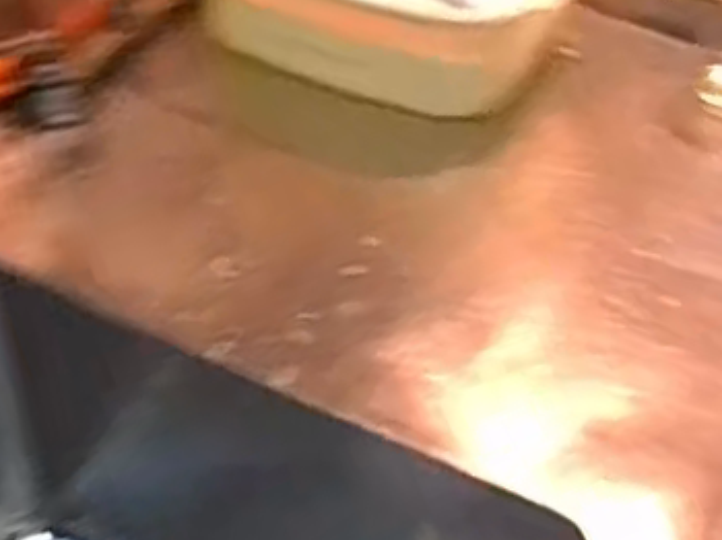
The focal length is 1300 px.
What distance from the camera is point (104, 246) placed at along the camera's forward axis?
1.127 meters

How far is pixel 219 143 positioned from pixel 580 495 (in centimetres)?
41.8

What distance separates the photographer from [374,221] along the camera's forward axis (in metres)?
1.106

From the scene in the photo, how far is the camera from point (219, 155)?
110.1 centimetres

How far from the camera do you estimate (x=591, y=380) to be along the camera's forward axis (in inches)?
40.17

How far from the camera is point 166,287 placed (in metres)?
1.138

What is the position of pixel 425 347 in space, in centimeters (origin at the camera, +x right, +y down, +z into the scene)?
(5.5, 6.6, 110.0)

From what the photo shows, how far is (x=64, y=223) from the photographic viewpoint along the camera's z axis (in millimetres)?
1116

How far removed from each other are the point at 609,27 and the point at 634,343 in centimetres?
31.1

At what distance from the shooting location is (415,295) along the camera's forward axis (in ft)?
3.602

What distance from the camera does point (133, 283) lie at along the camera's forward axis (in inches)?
44.73

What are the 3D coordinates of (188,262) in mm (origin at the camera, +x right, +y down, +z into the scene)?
(-149, -6, 1131)

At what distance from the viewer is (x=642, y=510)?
1.005m

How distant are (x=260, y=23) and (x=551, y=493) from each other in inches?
18.40

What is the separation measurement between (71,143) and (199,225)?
137 millimetres

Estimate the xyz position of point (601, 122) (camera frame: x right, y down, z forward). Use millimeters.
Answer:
(224, -138, 1200)
